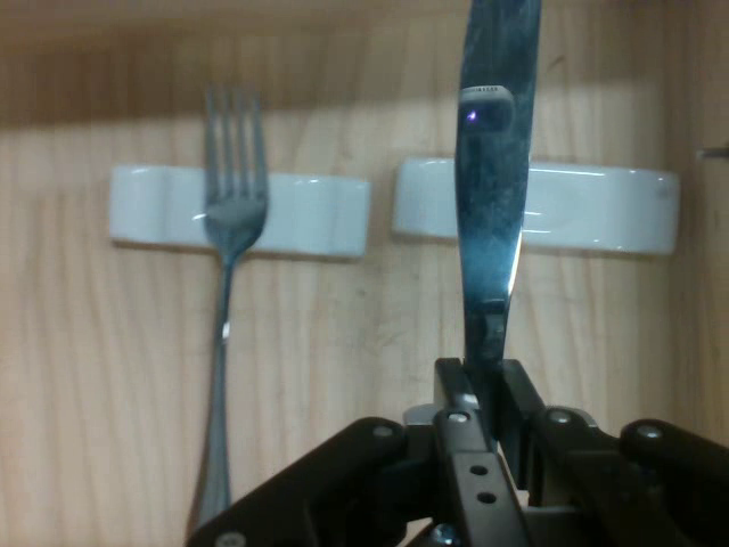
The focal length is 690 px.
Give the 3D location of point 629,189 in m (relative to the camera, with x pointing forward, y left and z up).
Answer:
(0.300, -0.114, 0.036)

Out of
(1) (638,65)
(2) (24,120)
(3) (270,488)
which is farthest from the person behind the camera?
(2) (24,120)

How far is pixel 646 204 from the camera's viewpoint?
299 mm

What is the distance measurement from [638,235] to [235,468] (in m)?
0.210

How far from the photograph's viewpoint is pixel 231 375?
12.73 inches

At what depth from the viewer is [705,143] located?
29.6 cm

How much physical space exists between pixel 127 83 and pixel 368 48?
4.51 inches

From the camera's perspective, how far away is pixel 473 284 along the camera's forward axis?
17.3 cm

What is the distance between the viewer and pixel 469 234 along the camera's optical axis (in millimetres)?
171

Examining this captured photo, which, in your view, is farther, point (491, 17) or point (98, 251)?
point (98, 251)

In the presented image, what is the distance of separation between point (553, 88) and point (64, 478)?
0.954 ft

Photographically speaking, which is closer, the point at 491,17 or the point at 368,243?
the point at 491,17

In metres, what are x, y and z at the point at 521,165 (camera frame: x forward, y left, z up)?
(0.167, -0.038, 0.026)

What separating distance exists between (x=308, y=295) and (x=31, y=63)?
0.172 metres

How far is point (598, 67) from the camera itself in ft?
0.993

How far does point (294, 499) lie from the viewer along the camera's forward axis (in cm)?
11.0

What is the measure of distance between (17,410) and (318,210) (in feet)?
0.577

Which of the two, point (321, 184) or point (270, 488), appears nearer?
point (270, 488)

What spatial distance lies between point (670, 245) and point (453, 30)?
13.3cm

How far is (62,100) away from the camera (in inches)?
12.96

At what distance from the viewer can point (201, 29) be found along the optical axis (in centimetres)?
31.9

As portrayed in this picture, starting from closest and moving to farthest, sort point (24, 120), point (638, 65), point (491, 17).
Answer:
point (491, 17), point (638, 65), point (24, 120)

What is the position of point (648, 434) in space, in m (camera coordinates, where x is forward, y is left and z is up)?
(0.132, -0.054, -0.031)
